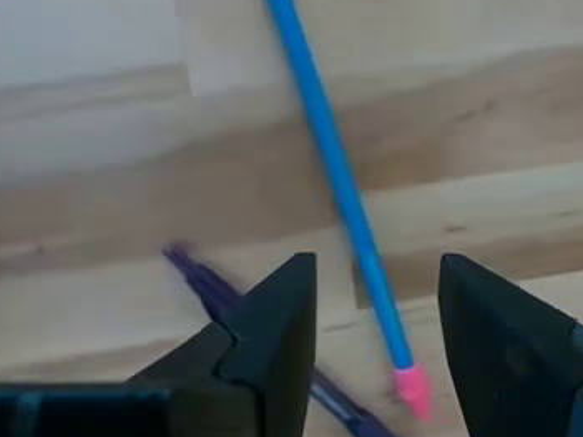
L/R offset from the jaws to the blue pencil near (x=409, y=376) = Right by 0.7 inches.
the blue pencil near (x=409, y=376) z distance from camera = 8.3 inches.
Camera frame vertical offset sign from the gripper axis for the blue pencil near (x=409, y=376) = Down.
